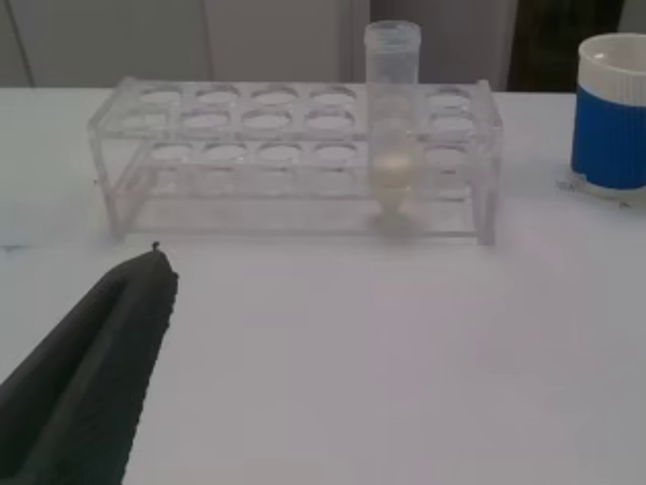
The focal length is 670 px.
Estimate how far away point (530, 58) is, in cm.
256.9
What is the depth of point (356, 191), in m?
0.408
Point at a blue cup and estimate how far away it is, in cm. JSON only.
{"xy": [640, 74], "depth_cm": 39.4}
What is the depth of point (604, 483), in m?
0.278
